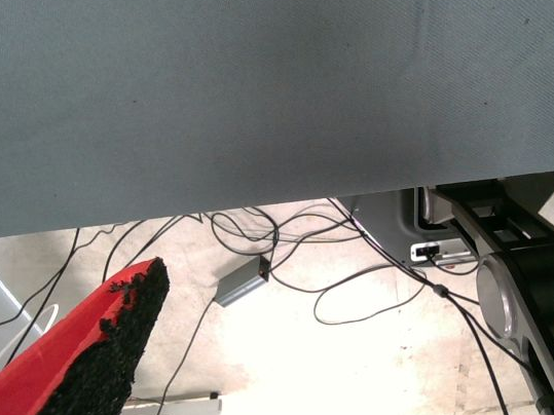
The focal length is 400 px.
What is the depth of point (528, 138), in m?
0.198
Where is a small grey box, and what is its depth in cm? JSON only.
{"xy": [253, 273], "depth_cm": 135.0}
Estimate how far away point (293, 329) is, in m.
1.619
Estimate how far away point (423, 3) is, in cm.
16.1
